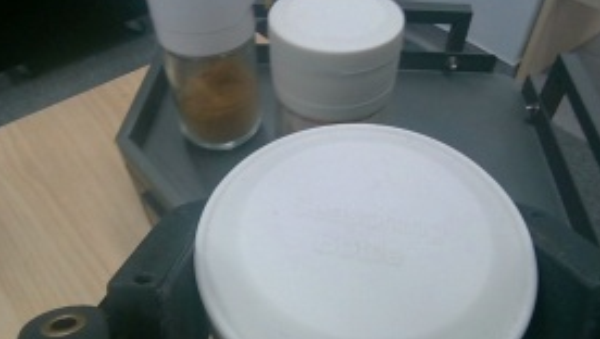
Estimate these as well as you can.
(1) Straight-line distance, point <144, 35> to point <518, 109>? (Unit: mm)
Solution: 1797 mm.
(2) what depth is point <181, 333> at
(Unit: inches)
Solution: 3.1 in.
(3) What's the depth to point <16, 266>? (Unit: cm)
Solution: 47.7 cm.
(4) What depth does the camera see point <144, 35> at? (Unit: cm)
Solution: 194.8 cm.
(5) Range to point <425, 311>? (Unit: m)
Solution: 0.075 m.
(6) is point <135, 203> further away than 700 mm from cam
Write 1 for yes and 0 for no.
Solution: 0
